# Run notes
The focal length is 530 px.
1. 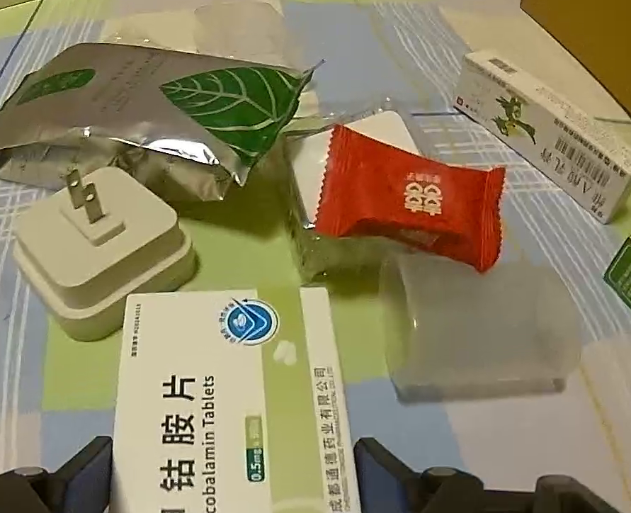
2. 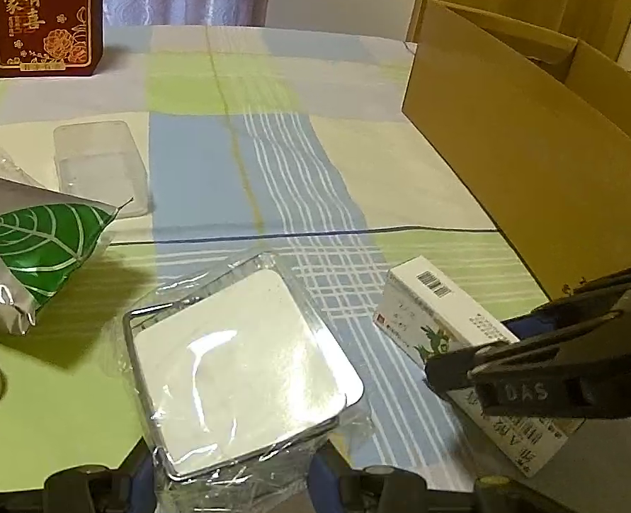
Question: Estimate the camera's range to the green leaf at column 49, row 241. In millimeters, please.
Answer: The camera sees the green leaf at column 49, row 241 at a depth of 226 mm.

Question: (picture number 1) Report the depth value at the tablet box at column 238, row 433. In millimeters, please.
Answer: The tablet box at column 238, row 433 appears at a camera distance of 140 mm.

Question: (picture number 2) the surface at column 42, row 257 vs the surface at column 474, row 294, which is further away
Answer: Comparing how far the surface at column 42, row 257 and the surface at column 474, row 294 are from the camera, the farther is the surface at column 474, row 294.

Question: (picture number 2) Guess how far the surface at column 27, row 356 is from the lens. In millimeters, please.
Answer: The surface at column 27, row 356 has a depth from the camera of 226 mm.

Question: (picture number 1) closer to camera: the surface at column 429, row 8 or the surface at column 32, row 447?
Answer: Of the surface at column 429, row 8 and the surface at column 32, row 447, nearest the camera position is the surface at column 32, row 447.

